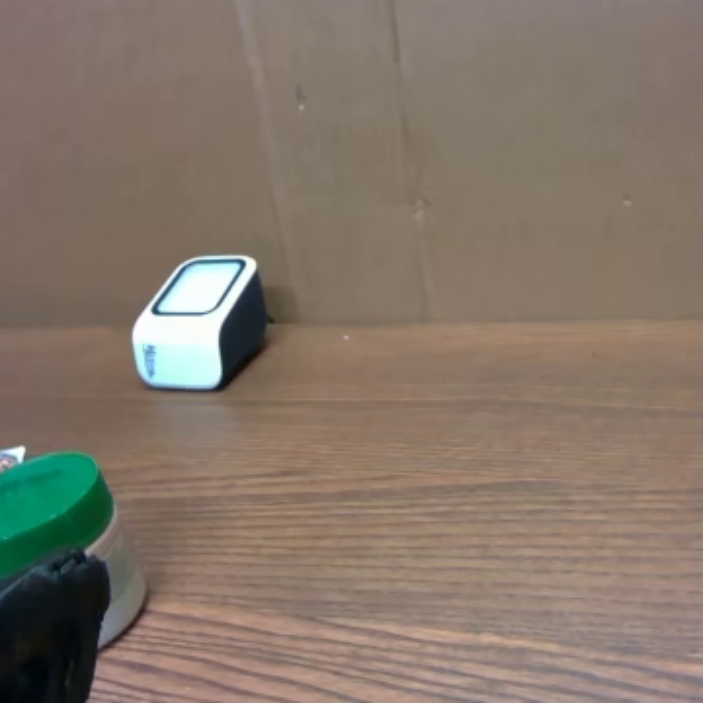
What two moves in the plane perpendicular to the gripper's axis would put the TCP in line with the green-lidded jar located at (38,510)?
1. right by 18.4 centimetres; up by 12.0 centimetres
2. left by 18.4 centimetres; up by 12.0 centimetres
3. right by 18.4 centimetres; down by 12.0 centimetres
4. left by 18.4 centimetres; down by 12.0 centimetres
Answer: 4
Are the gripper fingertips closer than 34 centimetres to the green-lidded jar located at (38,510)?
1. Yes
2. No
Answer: 1
